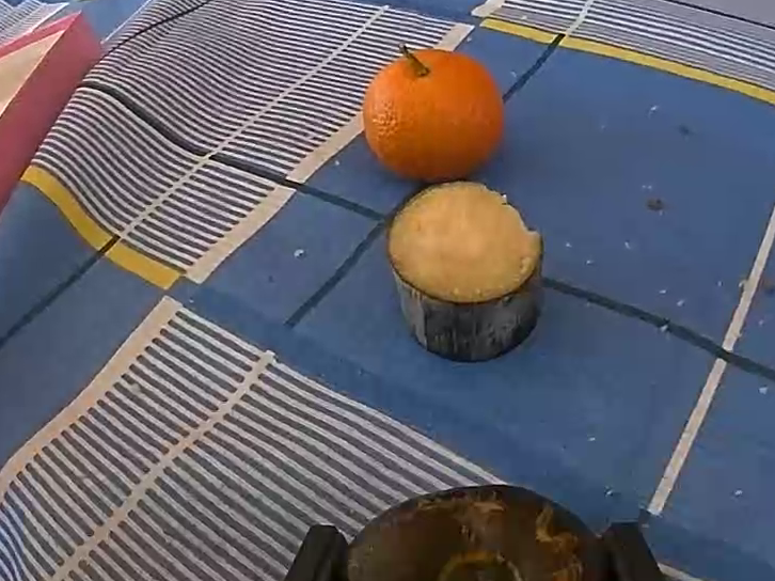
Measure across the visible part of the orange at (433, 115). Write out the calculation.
Actual size ≈ 3.8 cm
Edges: (363, 106), (503, 125)
Size in pixels = √((503 - 363)² + (125 - 106)²) = 141 px
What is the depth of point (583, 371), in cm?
14.4
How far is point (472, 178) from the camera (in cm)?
18.3
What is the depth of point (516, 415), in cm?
13.9
